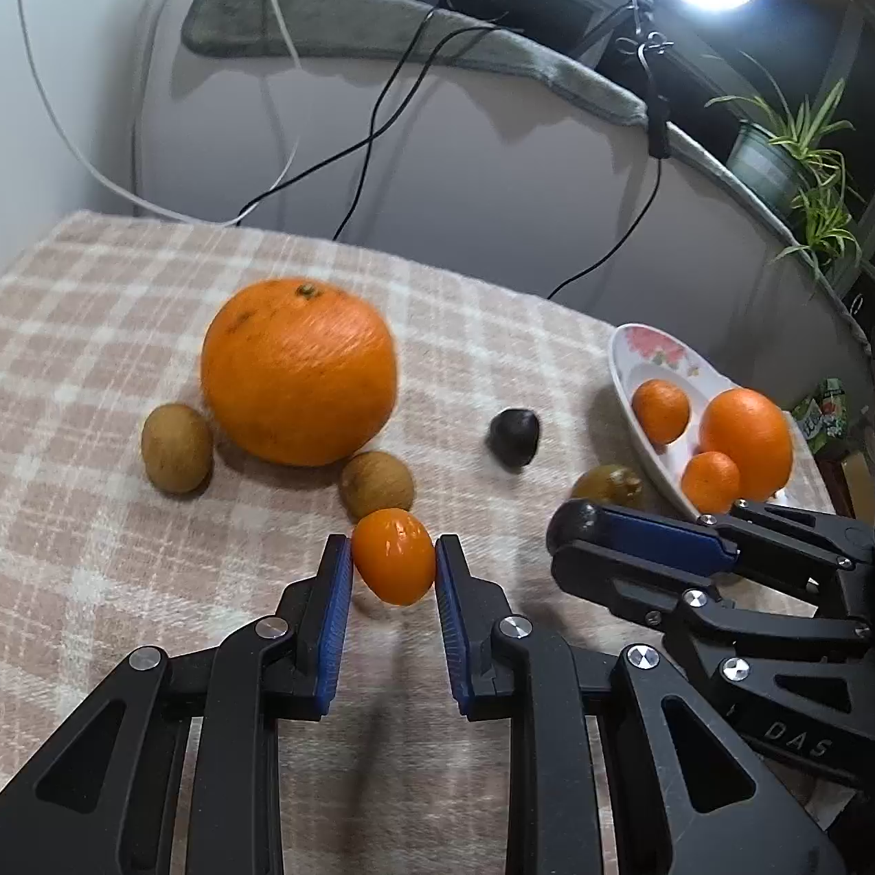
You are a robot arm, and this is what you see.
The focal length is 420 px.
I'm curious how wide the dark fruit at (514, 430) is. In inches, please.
0.9
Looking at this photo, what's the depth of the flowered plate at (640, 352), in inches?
9.8
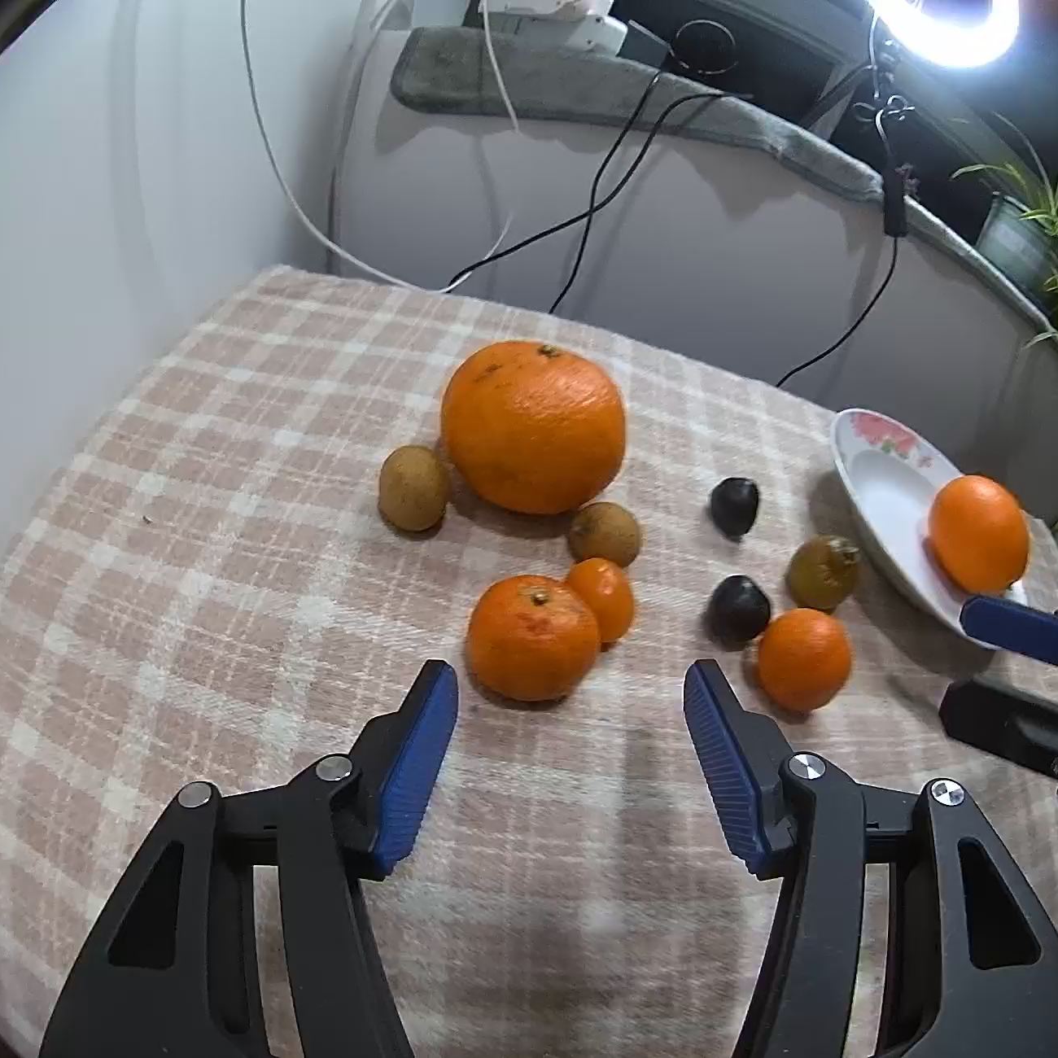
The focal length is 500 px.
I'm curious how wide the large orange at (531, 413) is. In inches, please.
2.6
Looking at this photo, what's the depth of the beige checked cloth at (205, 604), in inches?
5.2
